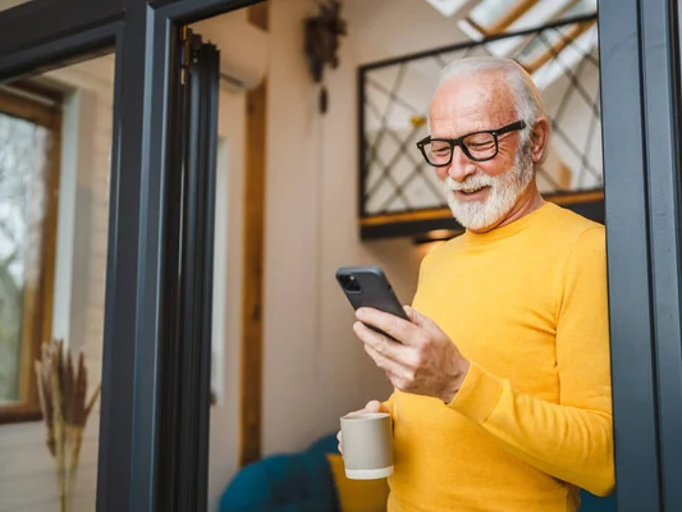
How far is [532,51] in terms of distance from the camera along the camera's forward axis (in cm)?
143

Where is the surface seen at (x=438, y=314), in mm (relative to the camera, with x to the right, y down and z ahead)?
(153, 92, 1232)

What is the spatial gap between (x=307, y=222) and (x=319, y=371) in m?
0.89

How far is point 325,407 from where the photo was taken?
2617 millimetres

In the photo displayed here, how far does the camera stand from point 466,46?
5.34 feet

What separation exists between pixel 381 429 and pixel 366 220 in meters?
2.22

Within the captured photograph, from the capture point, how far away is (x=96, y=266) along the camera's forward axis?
162 centimetres

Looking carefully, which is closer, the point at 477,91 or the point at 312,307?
the point at 477,91

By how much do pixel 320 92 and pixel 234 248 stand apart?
2.96 feet

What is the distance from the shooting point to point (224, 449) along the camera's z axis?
8.48 ft

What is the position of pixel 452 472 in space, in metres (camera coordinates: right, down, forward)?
(0.17, 0.32, 1.17)

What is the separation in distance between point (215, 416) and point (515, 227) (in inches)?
56.2

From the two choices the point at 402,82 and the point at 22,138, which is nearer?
the point at 22,138

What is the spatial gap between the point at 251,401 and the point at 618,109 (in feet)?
7.65

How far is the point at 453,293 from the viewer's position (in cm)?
123

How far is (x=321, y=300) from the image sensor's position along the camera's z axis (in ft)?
11.0

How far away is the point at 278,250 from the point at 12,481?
1723mm

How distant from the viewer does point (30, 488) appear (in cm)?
172

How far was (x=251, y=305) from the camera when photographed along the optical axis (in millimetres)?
3175

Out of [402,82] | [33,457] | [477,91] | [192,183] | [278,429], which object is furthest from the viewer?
[278,429]

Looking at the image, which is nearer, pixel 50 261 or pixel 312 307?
pixel 50 261

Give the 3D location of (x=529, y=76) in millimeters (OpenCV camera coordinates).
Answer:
(293, -280, 1222)

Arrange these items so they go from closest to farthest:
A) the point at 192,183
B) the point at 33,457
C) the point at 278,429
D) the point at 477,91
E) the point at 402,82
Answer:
the point at 477,91 → the point at 192,183 → the point at 33,457 → the point at 402,82 → the point at 278,429
